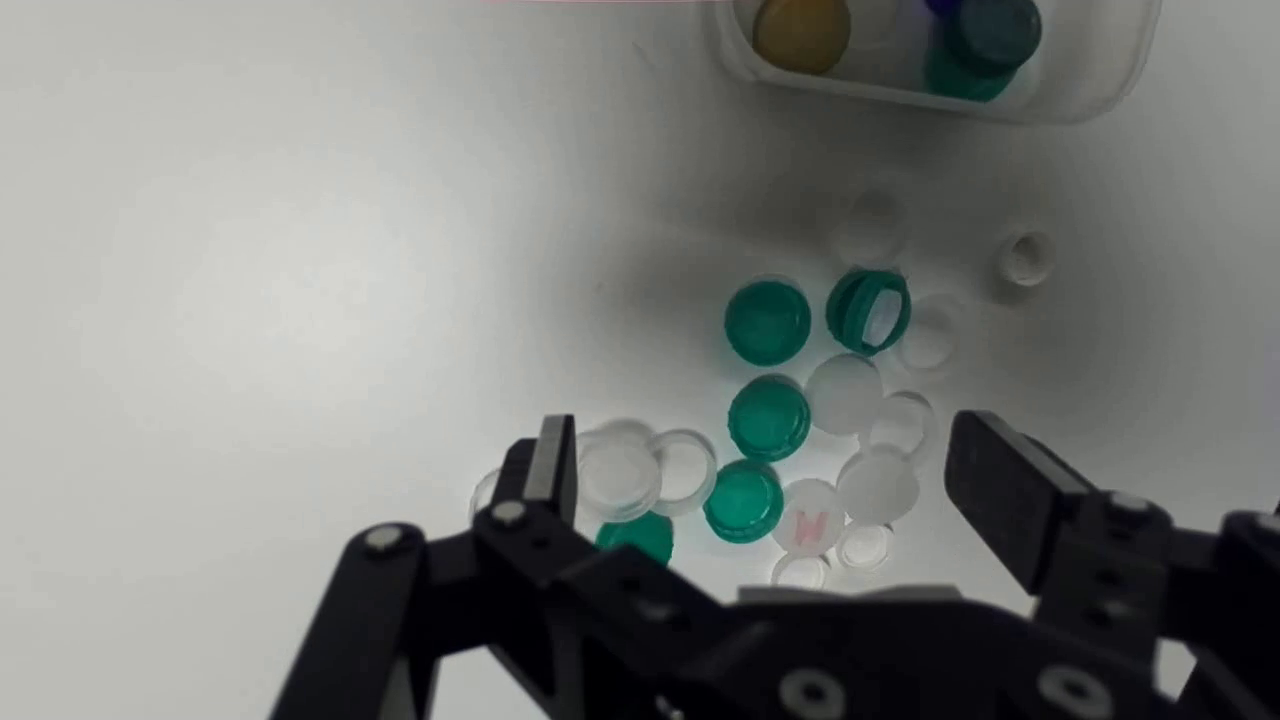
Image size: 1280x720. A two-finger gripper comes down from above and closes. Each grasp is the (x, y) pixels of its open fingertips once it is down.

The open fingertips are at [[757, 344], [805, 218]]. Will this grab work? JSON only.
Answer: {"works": false, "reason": "misses"}

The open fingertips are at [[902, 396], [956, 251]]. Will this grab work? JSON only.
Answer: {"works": false, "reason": "misses"}

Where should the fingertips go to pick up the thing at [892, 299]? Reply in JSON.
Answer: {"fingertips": [[846, 370], [893, 248]]}

